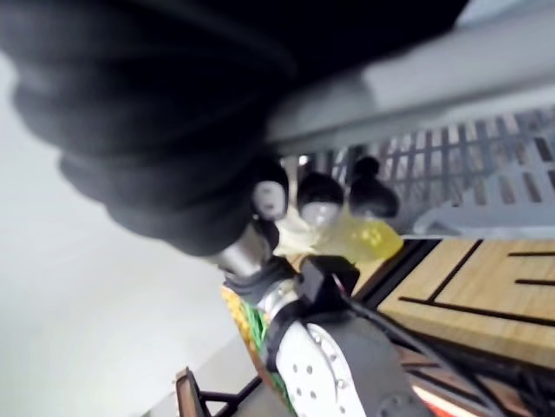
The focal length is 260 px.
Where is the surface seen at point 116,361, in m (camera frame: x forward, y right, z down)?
(1.463, -0.862, 0.800)

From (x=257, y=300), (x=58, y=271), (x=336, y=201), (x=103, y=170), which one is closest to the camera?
(x=103, y=170)

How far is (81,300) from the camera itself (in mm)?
1335

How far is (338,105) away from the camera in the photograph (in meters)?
0.062

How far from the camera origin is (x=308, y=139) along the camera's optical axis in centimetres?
7.2

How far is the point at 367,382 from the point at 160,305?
158.0cm

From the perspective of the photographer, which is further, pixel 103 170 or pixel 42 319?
pixel 42 319

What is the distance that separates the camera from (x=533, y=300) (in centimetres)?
49.9

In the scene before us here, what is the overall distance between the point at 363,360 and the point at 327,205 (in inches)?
5.23

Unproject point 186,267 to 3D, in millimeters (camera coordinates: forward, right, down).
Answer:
(1547, -499, 285)

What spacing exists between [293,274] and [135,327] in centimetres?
154.6

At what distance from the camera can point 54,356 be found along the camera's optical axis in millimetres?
1323

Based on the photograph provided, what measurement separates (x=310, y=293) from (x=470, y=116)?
0.639 feet

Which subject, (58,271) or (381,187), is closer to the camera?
(381,187)

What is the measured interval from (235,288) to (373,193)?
196 mm

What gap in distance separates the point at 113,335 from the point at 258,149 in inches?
68.33

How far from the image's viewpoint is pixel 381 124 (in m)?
0.063

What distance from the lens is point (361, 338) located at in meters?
0.183

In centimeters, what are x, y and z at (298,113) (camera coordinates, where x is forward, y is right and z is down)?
(6.8, 0.7, -2.7)

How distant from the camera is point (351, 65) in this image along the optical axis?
61 millimetres

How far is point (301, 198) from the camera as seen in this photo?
9.3 centimetres

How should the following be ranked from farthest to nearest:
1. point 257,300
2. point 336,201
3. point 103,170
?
point 257,300, point 336,201, point 103,170
